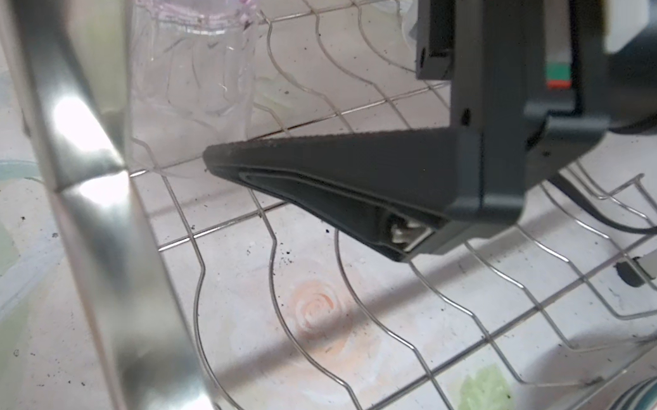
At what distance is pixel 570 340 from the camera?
27.9cm

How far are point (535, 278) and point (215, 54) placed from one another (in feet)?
0.770

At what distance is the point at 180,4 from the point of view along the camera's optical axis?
0.134m

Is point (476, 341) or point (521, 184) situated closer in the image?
point (521, 184)

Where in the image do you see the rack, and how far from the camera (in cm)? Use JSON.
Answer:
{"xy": [435, 374], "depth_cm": 23.4}

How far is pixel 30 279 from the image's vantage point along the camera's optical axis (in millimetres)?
178

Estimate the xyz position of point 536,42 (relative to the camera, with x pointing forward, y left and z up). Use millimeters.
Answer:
(119, -46, 35)

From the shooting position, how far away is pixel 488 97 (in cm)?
11.5

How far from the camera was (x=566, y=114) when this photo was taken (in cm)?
11.7

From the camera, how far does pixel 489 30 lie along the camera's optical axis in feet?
0.388

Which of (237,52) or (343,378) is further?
(343,378)

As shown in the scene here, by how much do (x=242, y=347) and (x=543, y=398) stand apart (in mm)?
159

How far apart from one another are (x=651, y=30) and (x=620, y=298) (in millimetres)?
222

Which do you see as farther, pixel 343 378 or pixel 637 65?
pixel 343 378

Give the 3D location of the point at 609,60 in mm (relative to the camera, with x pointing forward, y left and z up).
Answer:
(135, -69, 34)

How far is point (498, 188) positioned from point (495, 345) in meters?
0.171

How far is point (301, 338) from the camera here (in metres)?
0.217

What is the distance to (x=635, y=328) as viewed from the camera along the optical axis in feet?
0.992
